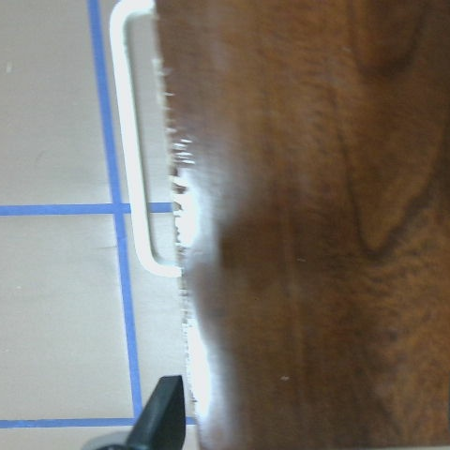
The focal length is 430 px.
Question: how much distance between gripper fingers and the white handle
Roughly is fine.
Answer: 32 cm

